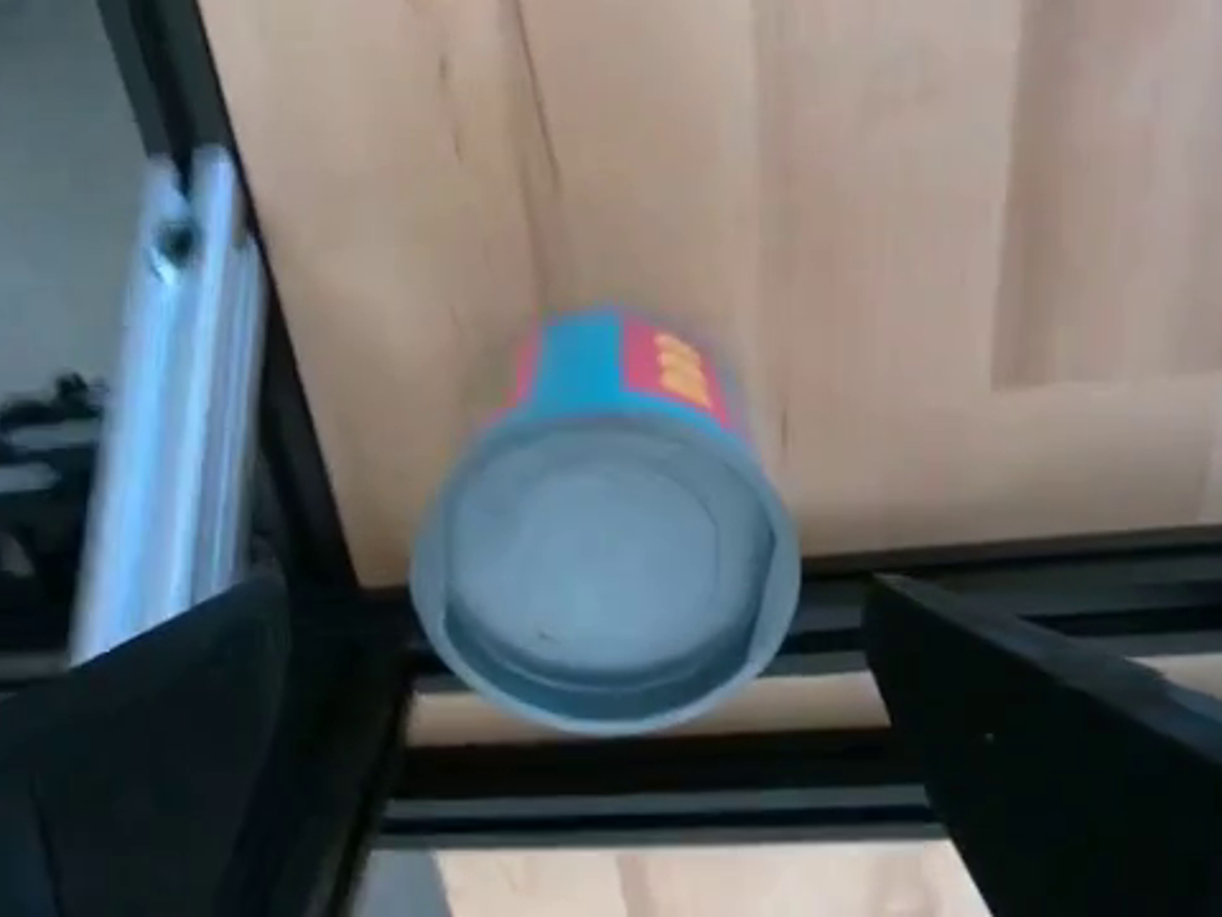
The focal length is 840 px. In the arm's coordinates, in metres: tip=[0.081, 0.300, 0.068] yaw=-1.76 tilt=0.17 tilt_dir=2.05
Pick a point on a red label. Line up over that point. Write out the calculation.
Red label: at (681, 370)
Spot straight below the gripper: (602, 496)
Gap right in the picture ≈ 0.011 m
Gap up in the picture ≈ 0.014 m
Picture right, in the arm's axes = (cos(yaw), sin(yaw)) = (cos(-1.76), sin(-1.76)) = (-0.188, -0.982)
Picture up, in the arm's axes = (-sin(yaw), cos(yaw)) = (0.982, -0.188)
Move = gap right × picture right + gap up × picture up = 0.011 × (-0.188, -0.982) + 0.014 × (0.982, -0.188) = (0.012, -0.013) m
Goal = tip + move = (0.081, 0.300) + (0.012, -0.013) = (0.093, 0.287) m
Length of the move = √(0.012² + (-0.013)²) = 0.018 m
Lined up already (within 0.02 m)? 0.018 < 0.02, so yes
